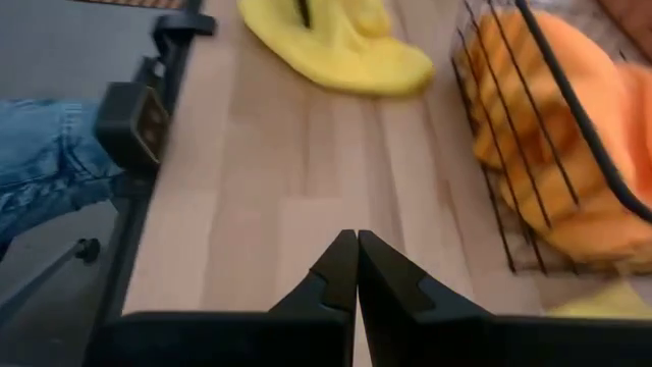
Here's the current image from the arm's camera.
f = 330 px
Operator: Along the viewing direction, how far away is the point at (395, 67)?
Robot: Roughly 31.5 centimetres from the viewpoint.
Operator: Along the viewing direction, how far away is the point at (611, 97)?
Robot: Roughly 20.4 centimetres from the viewpoint.
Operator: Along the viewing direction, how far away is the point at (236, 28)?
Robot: Roughly 34.1 centimetres from the viewpoint.
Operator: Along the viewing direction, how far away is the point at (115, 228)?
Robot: Roughly 22.0 centimetres from the viewpoint.
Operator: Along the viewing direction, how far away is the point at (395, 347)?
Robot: Roughly 6.7 centimetres from the viewpoint.
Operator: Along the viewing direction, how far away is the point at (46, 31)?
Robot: Roughly 139.4 centimetres from the viewpoint.
